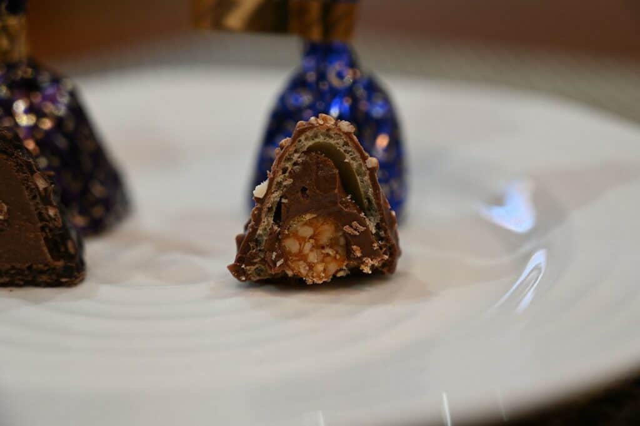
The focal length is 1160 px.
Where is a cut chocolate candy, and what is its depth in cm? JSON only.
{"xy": [318, 211], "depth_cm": 19.9}
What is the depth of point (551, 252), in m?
0.22
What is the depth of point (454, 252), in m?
0.23
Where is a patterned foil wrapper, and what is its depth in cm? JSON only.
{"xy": [340, 101], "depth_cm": 23.9}
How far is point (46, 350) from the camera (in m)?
0.18
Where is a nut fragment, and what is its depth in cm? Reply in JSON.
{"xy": [314, 249], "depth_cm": 20.1}
